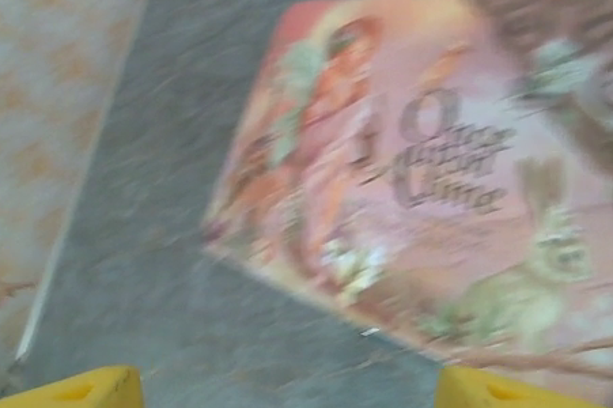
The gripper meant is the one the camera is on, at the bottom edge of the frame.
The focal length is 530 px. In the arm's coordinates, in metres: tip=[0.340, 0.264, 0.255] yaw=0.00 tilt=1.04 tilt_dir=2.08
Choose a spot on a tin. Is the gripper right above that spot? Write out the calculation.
Tin: at (458, 181)
Going straight down, the gripper lands at: (544, 401)
Offset right in the picture ~ -0.020 m
Offset up in the picture ~ 0.096 m
Picture right, in the arm's axes = (cos(yaw), sin(yaw)) = (cos(0.00), sin(0.00)) = (1.000, 0.000)
Picture up, in the arm's axes = (-sin(yaw), cos(yaw)) = (0.000, 1.000)
Move = offset right * picture right + offset up * picture up = -0.020 * (1.000, 0.000) + 0.096 * (0.000, 1.000) = (-0.020, 0.096) m
Goal = tip + move = (0.340, 0.264) + (-0.020, 0.096) = (0.320, 0.360) m
Length of the move = sqrt((-0.020)**2 + 0.096**2) = 0.098 m
Lined up (within 0.02 m)? 0.098 >= 0.02, so no
